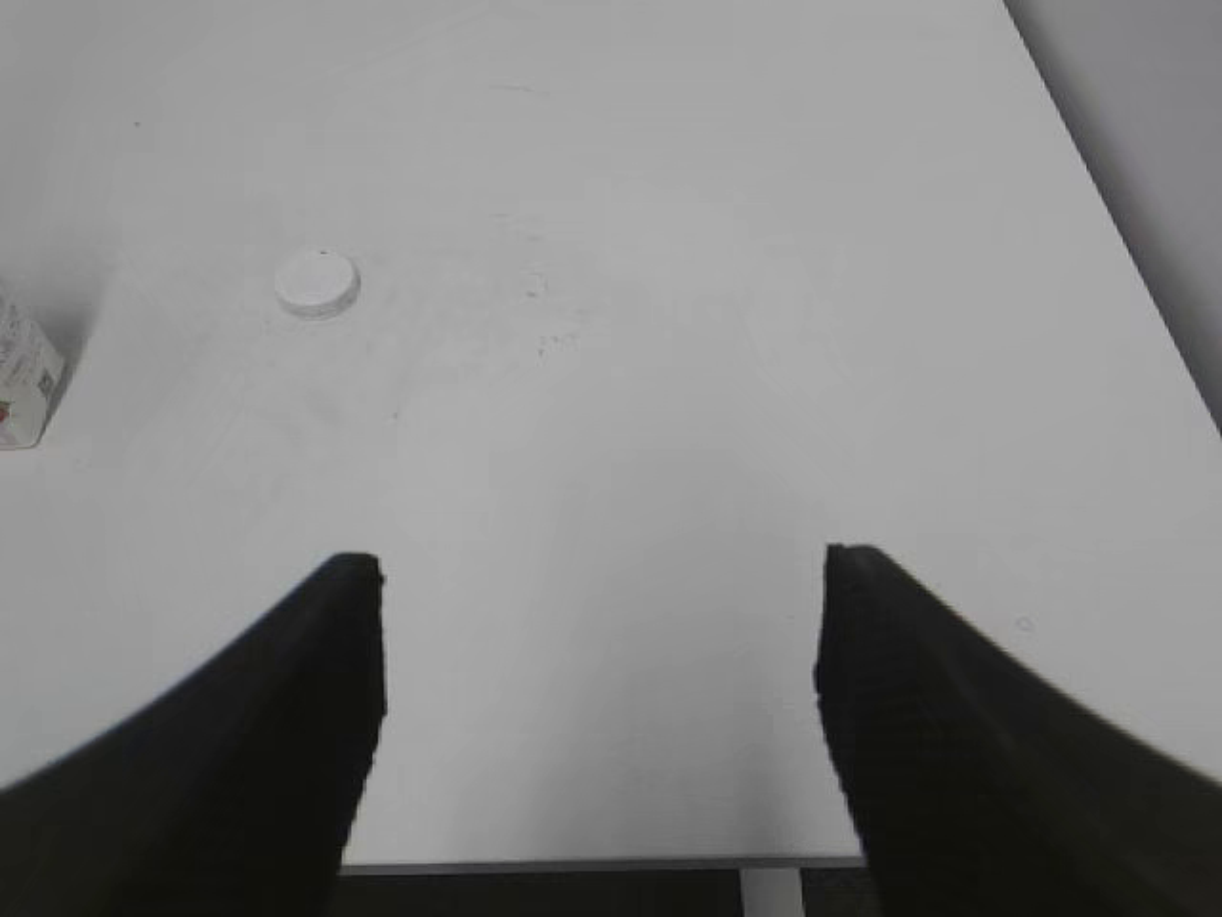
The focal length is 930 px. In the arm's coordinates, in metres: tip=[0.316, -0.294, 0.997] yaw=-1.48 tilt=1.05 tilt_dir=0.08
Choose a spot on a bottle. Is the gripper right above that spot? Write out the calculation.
Bottle: at (31, 363)
Where the gripper would land: (587, 907)
Error right in the image ≈ -0.233 m
Error up in the image ≈ 0.207 m
Image right, in the arm's axes = (cos(yaw), sin(yaw)) = (cos(-1.48), sin(-1.48)) = (0.091, -0.996)
Image up, in the arm's axes = (-sin(yaw), cos(yaw)) = (0.996, 0.091)
Move = error right · image right + error up · image up = -0.233 · (0.091, -0.996) + 0.207 · (0.996, 0.091) = (0.185, 0.251) m
Target = tip + move = (0.316, -0.294) + (0.185, 0.251) = (0.501, -0.043) m
Length of the move = √(0.185² + 0.251²) = 0.312 m
Lined up (within 0.02 m)? 0.312 ≥ 0.02, so no
